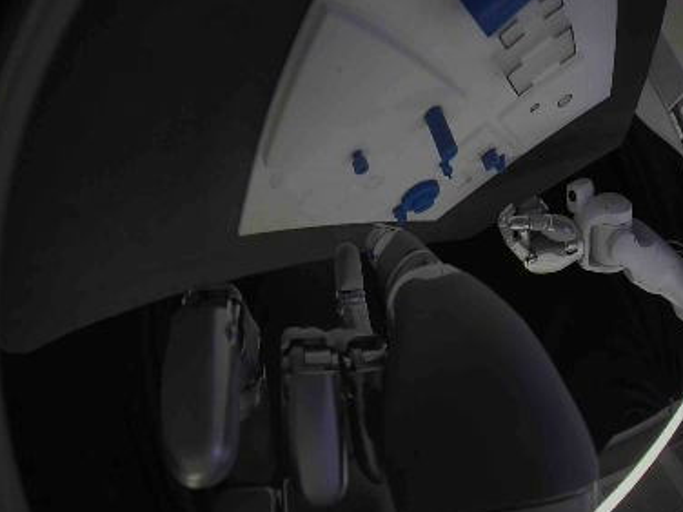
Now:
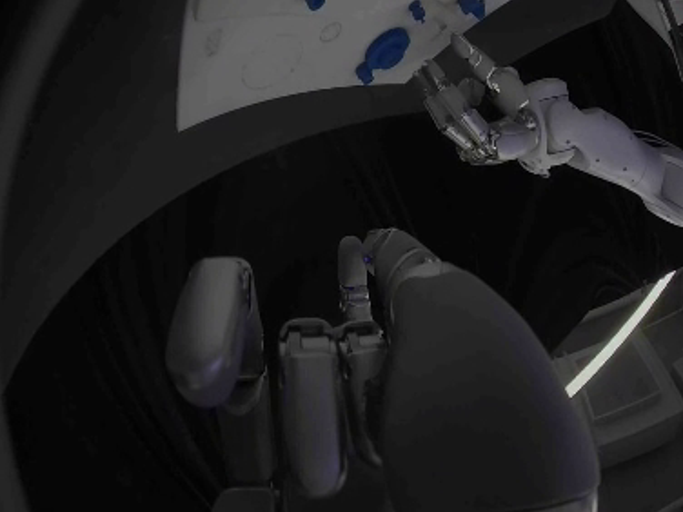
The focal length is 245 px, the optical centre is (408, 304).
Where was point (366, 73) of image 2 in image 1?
[401, 213]
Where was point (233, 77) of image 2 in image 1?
[291, 206]
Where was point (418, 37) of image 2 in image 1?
[447, 188]
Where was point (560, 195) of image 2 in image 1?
[583, 321]
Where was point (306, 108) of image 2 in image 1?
[349, 234]
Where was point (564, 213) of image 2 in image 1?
[587, 339]
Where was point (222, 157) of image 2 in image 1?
[273, 260]
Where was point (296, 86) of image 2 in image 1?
[342, 219]
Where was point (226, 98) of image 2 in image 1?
[283, 220]
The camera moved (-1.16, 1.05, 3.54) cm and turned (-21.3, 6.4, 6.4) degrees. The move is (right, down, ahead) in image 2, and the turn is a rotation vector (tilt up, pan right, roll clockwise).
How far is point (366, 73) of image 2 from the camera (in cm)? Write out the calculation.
Same point in image 1: (401, 213)
Lens distortion: too large to triangulate
Depth by eye ~ 26.4 cm
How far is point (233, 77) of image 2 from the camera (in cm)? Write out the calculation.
Same point in image 1: (291, 206)
Lens distortion: too large to triangulate
Depth by eye ~ 14.5 cm
